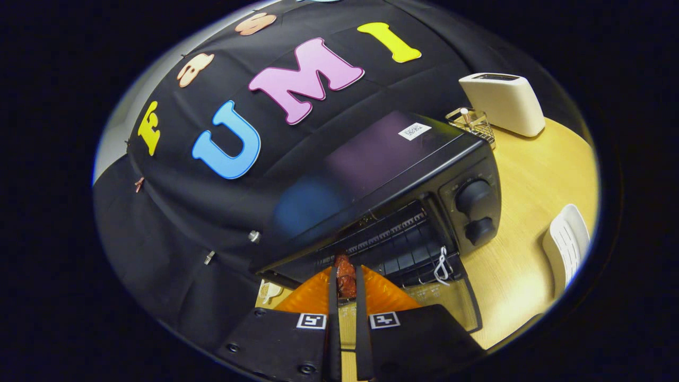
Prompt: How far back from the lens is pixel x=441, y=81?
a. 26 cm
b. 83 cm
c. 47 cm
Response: c

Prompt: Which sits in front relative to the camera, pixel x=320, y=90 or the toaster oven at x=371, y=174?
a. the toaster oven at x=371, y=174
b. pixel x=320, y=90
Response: a

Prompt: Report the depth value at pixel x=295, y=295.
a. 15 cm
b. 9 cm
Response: b

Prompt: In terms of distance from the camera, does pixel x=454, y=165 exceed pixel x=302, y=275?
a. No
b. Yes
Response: a

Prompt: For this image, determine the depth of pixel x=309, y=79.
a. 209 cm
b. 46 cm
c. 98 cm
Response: b

